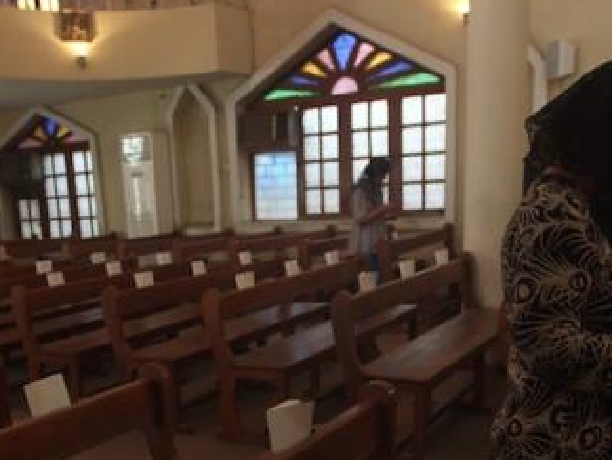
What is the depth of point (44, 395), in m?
2.068
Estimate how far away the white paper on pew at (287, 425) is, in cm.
155.9
